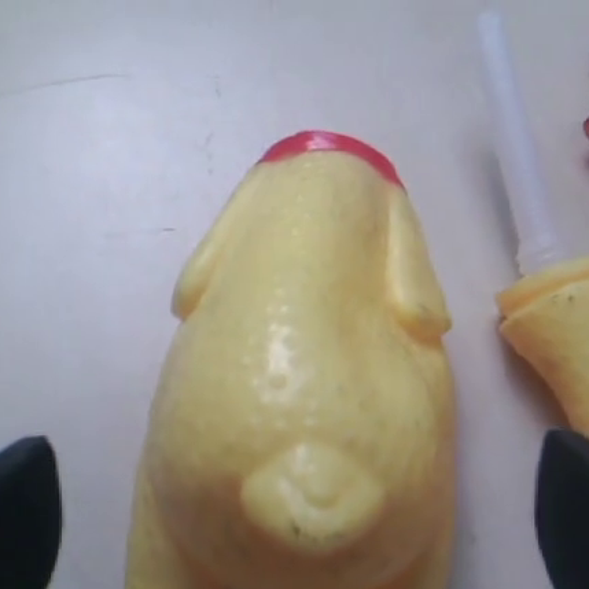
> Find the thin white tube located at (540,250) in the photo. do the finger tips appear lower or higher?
lower
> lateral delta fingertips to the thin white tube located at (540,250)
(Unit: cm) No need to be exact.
right 8 centimeters
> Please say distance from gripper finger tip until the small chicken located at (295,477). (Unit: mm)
about 8 millimeters
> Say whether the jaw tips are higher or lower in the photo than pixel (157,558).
higher
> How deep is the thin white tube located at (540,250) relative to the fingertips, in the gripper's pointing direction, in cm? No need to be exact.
about 11 centimeters
